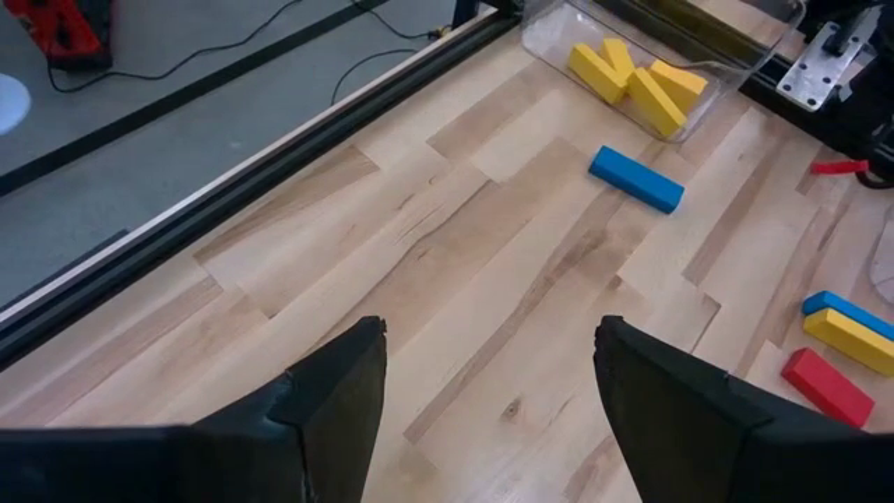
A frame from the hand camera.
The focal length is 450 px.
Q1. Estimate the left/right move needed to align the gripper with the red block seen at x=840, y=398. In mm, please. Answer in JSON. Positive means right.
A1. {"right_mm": 297}

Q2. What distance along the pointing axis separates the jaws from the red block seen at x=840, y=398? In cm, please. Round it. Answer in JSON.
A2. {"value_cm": 20}

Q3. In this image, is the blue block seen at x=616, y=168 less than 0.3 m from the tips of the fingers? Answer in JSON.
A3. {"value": false}

